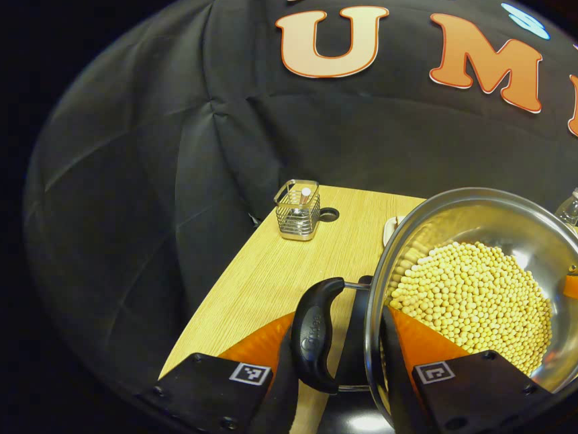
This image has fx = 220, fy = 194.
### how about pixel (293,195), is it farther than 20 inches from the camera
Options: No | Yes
No

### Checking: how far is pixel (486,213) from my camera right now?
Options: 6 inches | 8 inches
6 inches

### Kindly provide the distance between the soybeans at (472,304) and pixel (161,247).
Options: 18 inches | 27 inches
27 inches

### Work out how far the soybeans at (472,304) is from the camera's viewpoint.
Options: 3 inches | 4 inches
4 inches

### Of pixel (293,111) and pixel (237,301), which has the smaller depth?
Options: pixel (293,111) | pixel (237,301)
pixel (237,301)

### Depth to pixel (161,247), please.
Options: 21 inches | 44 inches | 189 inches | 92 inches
21 inches

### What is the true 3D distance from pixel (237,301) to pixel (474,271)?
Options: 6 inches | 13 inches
13 inches

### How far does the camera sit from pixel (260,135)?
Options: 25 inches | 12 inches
25 inches

